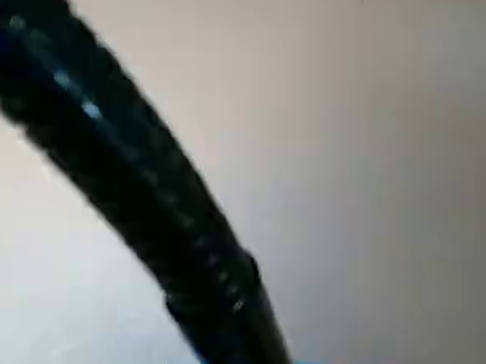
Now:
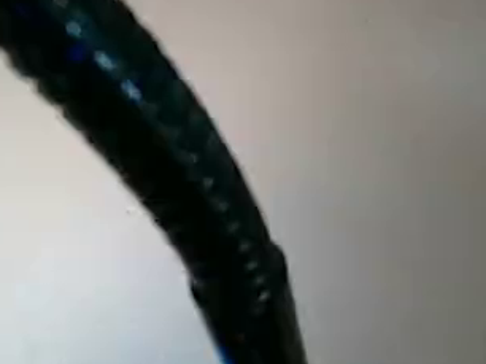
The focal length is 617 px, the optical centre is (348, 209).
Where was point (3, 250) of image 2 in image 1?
[7, 241]
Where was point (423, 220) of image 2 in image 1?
[421, 203]
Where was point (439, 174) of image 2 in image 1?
[437, 157]
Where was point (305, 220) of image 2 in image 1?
[304, 205]
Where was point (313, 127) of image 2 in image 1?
[311, 112]
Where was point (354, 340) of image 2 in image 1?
[355, 325]
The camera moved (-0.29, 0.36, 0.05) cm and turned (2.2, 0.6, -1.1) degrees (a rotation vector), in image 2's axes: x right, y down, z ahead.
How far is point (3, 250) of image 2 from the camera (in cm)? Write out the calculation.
In image 1: (7, 241)
Lens distortion: small
Without the rotation = (7, 241) rotated by (-2.2, -0.6, 1.1) degrees = (-3, 258)
Shift in y = 258 - 250 = 8 px, too small to triangulate
Depth ≈ 25.0 cm
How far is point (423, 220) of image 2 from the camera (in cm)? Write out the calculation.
In image 1: (421, 203)
Lens distortion: small
Without the rotation = (421, 203) rotated by (-2.2, -0.6, 1.1) degrees = (414, 228)
Shift in x = 414 - 423 = -9 px, too small to triangulate
Depth ≈ 23.7 cm
